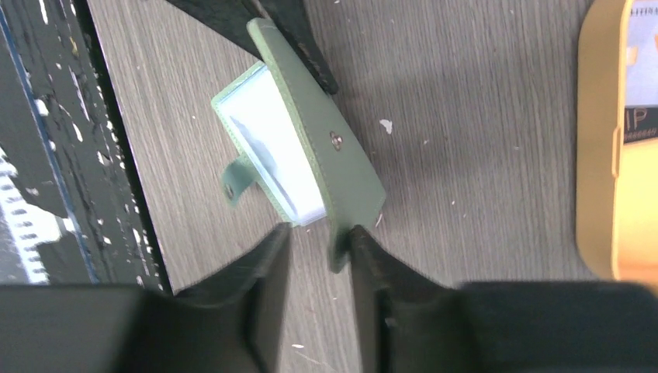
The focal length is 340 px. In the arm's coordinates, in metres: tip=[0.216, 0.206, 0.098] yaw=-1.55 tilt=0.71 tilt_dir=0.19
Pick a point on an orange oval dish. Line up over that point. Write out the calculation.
Orange oval dish: at (618, 123)
Spot straight below the gripper: (337, 194)
Gap right in the image ≈ 0.139 m
Gap up in the image ≈ 0.048 m
Image right, in the arm's axes = (cos(yaw), sin(yaw)) = (cos(-1.55), sin(-1.55)) = (0.021, -1.000)
Image up, in the arm's axes = (-sin(yaw), cos(yaw)) = (1.000, 0.021)
Move = gap right · image right + gap up · image up = 0.139 · (0.021, -1.000) + 0.048 · (1.000, 0.021) = (0.051, -0.138) m
Goal = tip + move = (0.216, 0.206) + (0.051, -0.138) = (0.267, 0.068) m
Distance to move = √(0.051² + (-0.138)²) = 0.147 m
Lined up already (within 0.02 m)? 0.147 ≥ 0.02, so no
